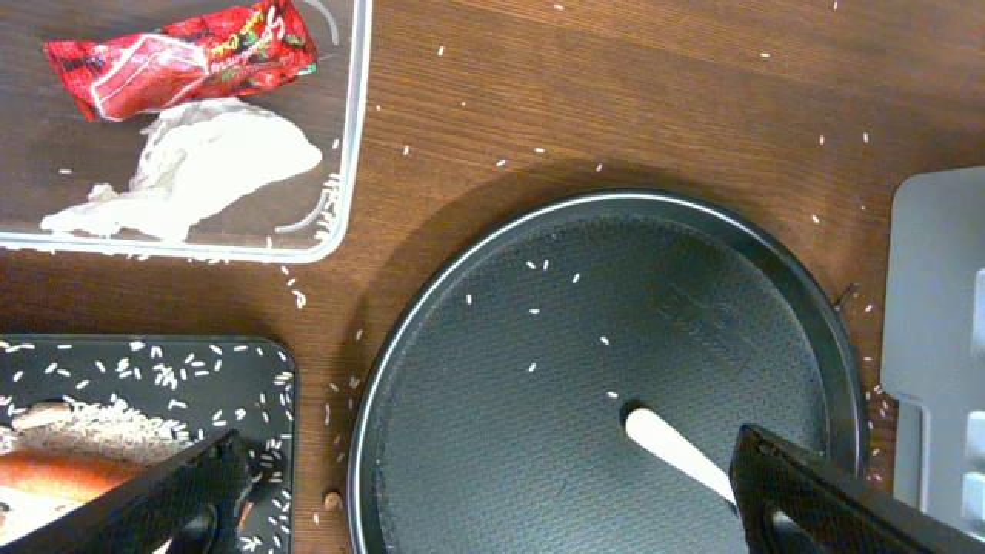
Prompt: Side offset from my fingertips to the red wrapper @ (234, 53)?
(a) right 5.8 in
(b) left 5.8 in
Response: (b)

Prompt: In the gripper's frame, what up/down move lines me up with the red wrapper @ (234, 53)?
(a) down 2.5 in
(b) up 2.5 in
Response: (b)

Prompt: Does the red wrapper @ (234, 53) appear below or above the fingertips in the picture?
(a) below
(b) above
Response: (b)

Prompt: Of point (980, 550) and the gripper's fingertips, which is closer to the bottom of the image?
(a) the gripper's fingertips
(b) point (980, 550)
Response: (b)

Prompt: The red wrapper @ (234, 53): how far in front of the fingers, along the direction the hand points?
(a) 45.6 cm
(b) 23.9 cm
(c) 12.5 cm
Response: (b)

